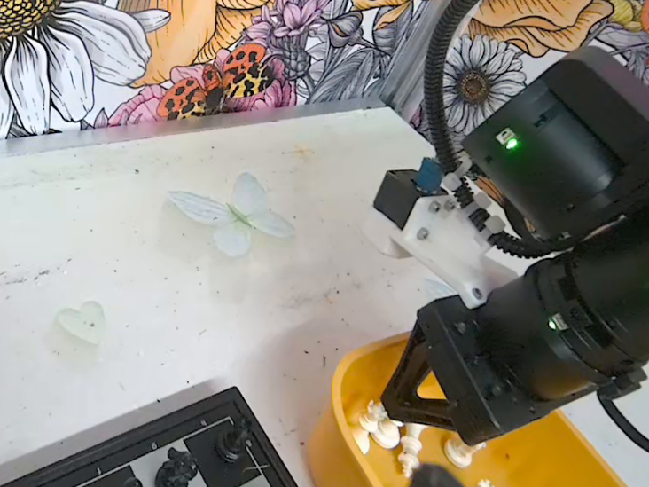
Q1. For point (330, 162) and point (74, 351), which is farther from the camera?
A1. Point (330, 162) is the more distant one.

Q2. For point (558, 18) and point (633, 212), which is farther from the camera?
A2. Point (558, 18) is the more distant one.

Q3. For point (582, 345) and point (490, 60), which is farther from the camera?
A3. Point (490, 60) is the more distant one.

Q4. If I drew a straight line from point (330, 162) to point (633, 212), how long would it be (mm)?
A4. It's about 395 mm.

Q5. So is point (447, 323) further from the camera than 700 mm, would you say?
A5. no

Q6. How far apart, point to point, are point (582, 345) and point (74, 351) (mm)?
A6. Roughly 287 mm.

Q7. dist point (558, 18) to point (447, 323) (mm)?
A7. I'd say 520 mm.

